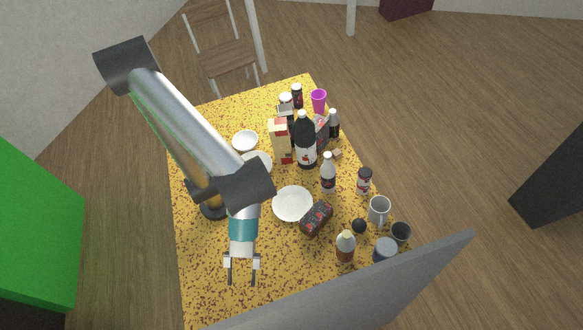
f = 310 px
Out of the box at pixel (x=315, y=218) and the surface at (x=142, y=329), the one further from the camera is the surface at (x=142, y=329).
From the viewpoint, the surface at (x=507, y=318) is farther than the bottle at pixel (x=345, y=247) by approximately 76 centimetres.
The camera sees the surface at (x=364, y=228) at a depth of 112 centimetres.
Of the surface at (x=357, y=146) and the surface at (x=311, y=93), nearest the camera position is the surface at (x=311, y=93).
